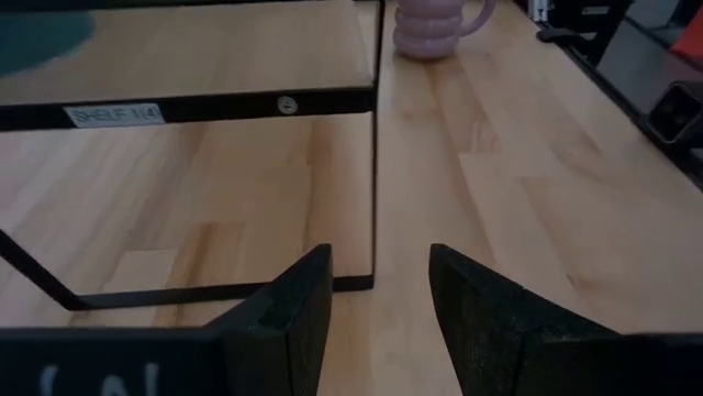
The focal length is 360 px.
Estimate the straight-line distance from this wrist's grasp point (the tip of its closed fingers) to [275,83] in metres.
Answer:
0.08

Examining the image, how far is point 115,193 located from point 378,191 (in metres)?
0.23

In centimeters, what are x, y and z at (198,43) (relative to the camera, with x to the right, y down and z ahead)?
(-7.4, -7.5, 16.7)

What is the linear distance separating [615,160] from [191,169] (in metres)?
0.40

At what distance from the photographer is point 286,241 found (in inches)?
10.66

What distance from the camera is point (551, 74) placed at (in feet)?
1.47

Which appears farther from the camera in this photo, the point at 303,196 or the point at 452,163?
the point at 452,163

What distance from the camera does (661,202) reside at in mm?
297

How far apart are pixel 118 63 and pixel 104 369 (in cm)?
16.3

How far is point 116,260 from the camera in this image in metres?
0.26

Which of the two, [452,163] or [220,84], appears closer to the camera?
[220,84]

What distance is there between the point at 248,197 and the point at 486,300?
25.9 cm

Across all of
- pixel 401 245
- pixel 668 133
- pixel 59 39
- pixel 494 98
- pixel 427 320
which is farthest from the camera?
pixel 494 98

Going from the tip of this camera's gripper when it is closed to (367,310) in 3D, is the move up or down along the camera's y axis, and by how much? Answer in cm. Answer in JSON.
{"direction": "down", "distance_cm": 5.2}

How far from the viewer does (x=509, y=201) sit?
297 millimetres

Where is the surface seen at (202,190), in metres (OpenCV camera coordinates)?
(-0.131, -0.009, 0.308)

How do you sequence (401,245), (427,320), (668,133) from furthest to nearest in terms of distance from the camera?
(668,133), (401,245), (427,320)

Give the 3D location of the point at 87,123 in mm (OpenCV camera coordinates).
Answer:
(-104, -30, 137)

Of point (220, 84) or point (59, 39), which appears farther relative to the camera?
point (59, 39)

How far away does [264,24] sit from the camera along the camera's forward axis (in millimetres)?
183

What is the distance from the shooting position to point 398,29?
46.2 centimetres

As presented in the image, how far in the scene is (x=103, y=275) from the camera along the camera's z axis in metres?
0.25

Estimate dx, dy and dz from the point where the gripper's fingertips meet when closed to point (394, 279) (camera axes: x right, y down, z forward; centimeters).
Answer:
(1.8, 3.5, 13.7)

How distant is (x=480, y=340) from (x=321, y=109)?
102mm

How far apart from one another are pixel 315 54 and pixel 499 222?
0.652ft

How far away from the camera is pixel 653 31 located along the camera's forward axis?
8.393 feet

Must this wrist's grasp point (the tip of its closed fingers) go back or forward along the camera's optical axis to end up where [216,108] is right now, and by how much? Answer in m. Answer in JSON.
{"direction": "forward", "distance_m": 0.028}
